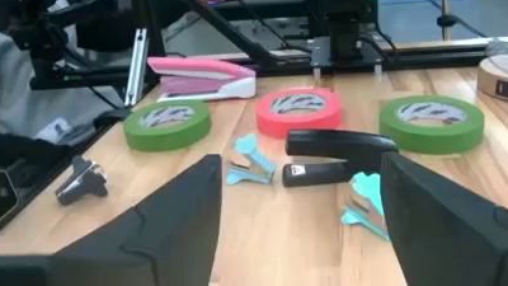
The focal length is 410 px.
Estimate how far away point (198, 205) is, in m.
0.078
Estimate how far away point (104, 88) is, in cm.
85.1
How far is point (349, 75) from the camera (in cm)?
73.2
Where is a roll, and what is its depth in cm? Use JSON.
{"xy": [454, 136], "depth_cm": 45.1}
